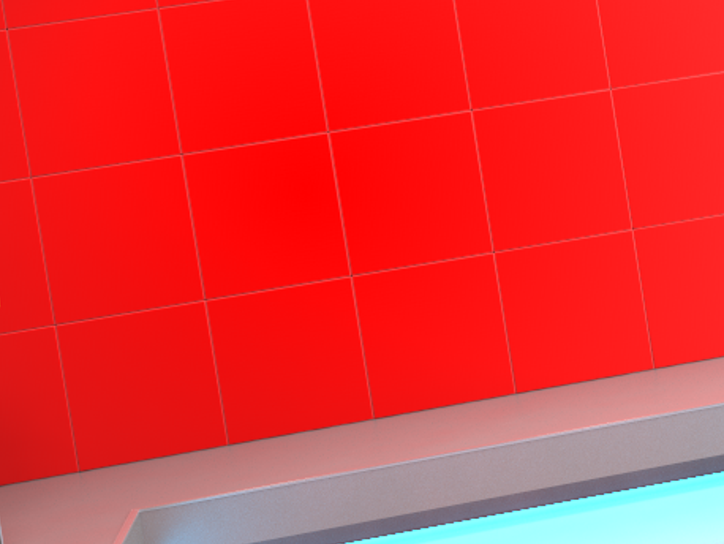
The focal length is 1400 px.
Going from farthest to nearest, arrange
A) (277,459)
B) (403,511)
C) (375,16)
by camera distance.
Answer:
(375,16), (277,459), (403,511)

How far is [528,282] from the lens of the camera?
4867 millimetres

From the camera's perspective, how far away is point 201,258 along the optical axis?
4818 mm

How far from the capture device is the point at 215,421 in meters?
4.85

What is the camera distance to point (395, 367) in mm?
4866

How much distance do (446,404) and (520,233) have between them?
0.64m

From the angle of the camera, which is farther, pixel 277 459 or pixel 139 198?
pixel 139 198

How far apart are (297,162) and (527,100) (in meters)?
0.82

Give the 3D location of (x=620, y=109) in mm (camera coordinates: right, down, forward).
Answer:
(907, -568, 4848)

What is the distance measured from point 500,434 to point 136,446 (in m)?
1.33

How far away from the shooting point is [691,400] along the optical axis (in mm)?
4228

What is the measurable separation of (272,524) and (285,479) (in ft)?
0.43

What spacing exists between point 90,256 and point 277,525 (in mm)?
1257

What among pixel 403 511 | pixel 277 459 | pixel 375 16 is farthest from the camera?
pixel 375 16

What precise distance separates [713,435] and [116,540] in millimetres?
1725

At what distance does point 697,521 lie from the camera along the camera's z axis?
3.84 m

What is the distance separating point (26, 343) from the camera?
4812mm

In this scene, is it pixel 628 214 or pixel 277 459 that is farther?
pixel 628 214

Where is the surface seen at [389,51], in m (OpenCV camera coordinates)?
(0.10, -0.76, 4.80)

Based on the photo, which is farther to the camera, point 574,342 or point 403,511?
point 574,342

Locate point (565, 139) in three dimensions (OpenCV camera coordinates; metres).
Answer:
(0.71, -0.46, 4.84)

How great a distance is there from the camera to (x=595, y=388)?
4.73 m

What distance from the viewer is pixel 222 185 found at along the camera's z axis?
481 centimetres
